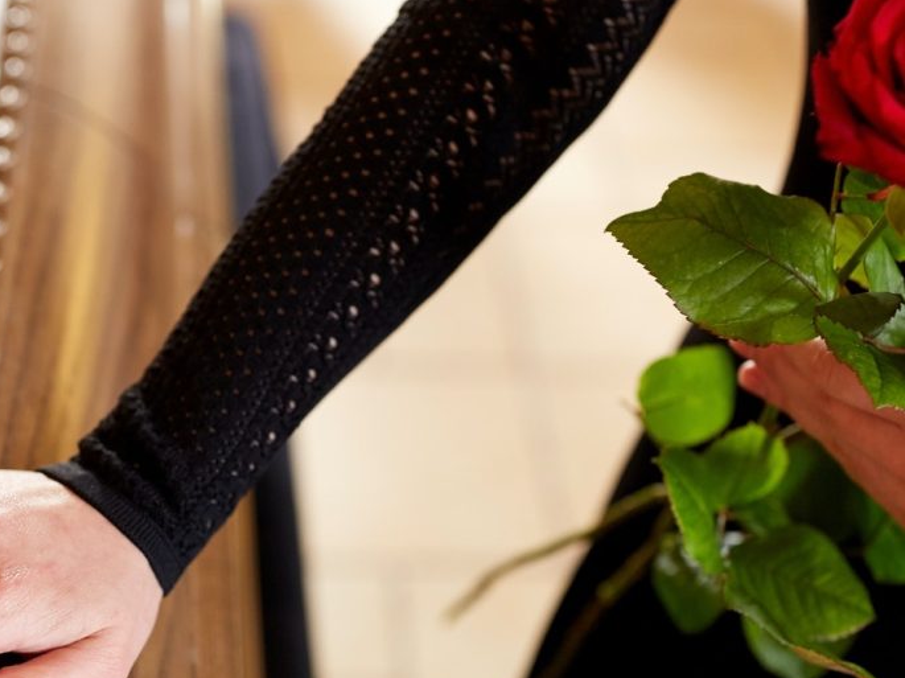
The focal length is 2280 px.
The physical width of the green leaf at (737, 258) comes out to 5.4 centimeters.
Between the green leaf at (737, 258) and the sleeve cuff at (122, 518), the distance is 26.3 centimeters.
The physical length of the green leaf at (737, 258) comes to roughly 8.3 centimeters.
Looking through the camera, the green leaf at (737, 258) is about 82.6 centimeters away.
